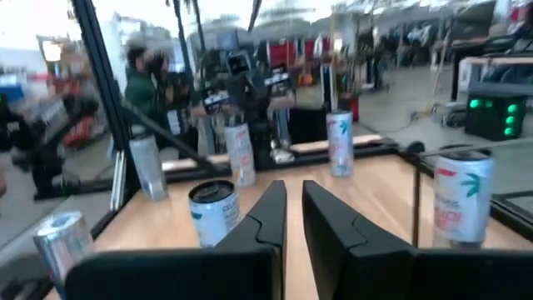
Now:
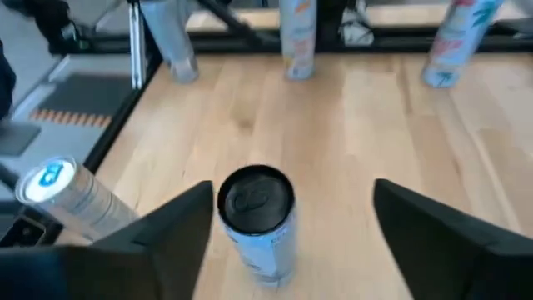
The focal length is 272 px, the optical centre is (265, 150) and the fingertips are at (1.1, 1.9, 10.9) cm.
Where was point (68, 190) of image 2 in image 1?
[71, 228]
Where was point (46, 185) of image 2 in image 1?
[55, 226]
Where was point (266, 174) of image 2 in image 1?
[218, 183]
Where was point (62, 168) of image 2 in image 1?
[69, 218]
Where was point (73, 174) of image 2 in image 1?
[79, 218]
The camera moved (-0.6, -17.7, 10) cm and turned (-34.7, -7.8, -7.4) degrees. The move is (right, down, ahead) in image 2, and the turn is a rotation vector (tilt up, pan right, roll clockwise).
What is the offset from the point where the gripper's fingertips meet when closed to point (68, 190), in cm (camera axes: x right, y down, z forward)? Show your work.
Match in image 1: (71, 228)
Lens distortion: small
With the camera's turn undone = (71, 228) rotated by (34.7, 7.8, 7.4) degrees = (119, 36)
Disparity in y = 36 − 190 = -154 px
Pixels from centre = 36 − 150 = -114 px
Depth = (focal length × move down − pixels from centre × move ahead) ÷ disparity = (272 × (-17.7) − (-114) × 10) ÷ (-154) = (-4814.4 − (-1140)) ÷ (-154) = -3674.4 ÷ (-154) = 23.9 cm
Right of the camera ≈ -17.5 cm
Down from the camera ≈ 3.6 cm
Offset = (right, down, depth) − fingertips = (-17.5, 3.6, 23.9) − (1.1, 1.9, 10.9) = (-18.6, 1.7, 13.0) cm
Between the fingers? no
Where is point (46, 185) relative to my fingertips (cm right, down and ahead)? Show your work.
Match in image 1: (55, 226)
Lens distortion: small
With the camera's turn undone = (55, 226) rotated by (34.7, 7.8, 7.4) degrees = (104, 32)
Disparity in y = 32 − 185 = -153 px
Pixels from centre = 32 − 150 = -118 px
Depth = (focal length × move down − pixels from centre × move ahead) ÷ disparity = (272 × (-17.7) − (-118) × 10) ÷ (-153) = (-4814.4 − (-1180)) ÷ (-153) = -3634.4 ÷ (-153) = 23.8 cm
Right of the camera ≈ -19.5 cm
Down from the camera ≈ 3.1 cm
Offset = (right, down, depth) − fingertips = (-19.5, 3.1, 23.8) − (1.1, 1.9, 10.9) = (-20.6, 1.2, 12.9) cm
Between the fingers? no
